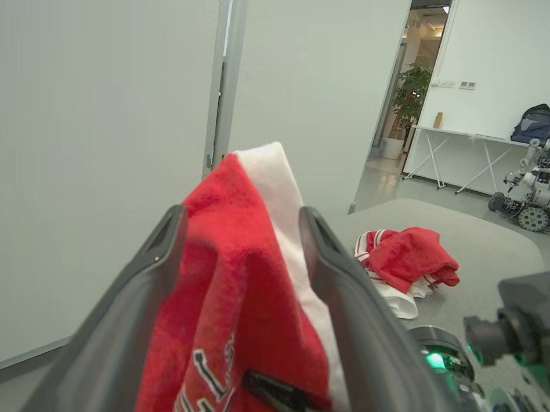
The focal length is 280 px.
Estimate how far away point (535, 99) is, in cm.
291.9
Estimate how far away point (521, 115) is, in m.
3.030
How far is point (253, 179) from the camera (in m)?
0.115
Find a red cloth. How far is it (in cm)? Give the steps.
Location: (405, 255)
Endpoints: (405, 230), (409, 288)
Apparent span = √((409 - 405)² + (288 - 230)²) = 58 px
Actual span ≈ 10.1 cm
Depth = focal length · actual span / apparent span = 280 · 10.1 / 58 = 48.8 cm
